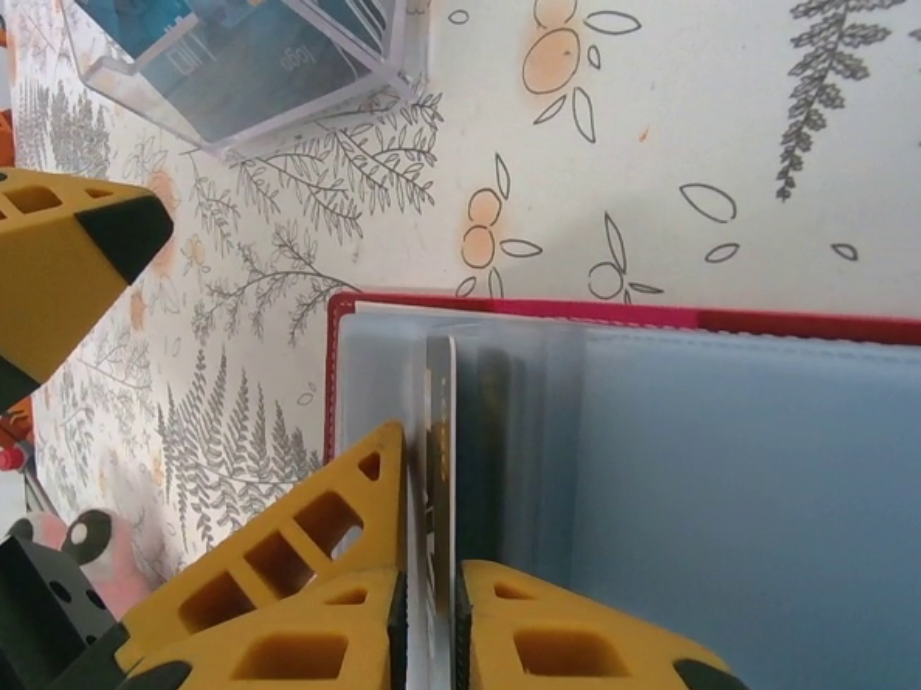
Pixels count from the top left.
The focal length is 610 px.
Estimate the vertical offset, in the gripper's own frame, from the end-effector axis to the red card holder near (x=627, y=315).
up: 3.4 centimetres

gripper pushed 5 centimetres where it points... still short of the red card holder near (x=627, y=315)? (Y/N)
N

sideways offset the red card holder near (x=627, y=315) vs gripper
right: 3.4 centimetres

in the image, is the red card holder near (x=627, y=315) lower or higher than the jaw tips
higher

